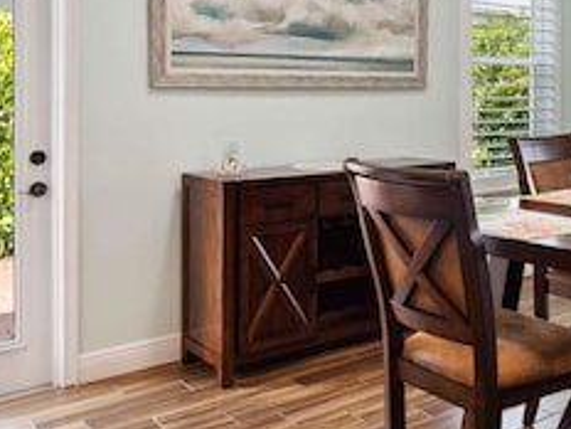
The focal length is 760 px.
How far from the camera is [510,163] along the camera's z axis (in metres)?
5.07

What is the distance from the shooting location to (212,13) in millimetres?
3813

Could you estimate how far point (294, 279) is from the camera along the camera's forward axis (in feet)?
12.1

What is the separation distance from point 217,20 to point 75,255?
125 cm

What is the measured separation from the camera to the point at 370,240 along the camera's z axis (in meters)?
2.08

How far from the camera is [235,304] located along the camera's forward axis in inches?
140

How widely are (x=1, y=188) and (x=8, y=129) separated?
25 cm

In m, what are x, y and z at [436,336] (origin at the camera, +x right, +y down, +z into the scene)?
(0.38, 0.30, 1.90)

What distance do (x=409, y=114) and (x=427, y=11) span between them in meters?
0.64

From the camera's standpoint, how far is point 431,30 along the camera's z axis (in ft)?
14.9

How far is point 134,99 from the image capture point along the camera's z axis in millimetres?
3703

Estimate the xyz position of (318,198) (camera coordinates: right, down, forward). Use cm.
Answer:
(17, -8, 371)

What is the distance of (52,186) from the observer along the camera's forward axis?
3.66 meters

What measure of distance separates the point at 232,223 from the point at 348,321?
2.73 feet

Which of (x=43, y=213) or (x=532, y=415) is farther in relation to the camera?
(x=43, y=213)

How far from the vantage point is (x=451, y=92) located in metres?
4.69

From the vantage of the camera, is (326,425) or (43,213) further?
(43,213)

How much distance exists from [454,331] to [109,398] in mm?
2100

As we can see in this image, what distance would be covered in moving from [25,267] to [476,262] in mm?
2480

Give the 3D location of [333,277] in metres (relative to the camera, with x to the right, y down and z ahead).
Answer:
(0.25, 0.30, 3.82)
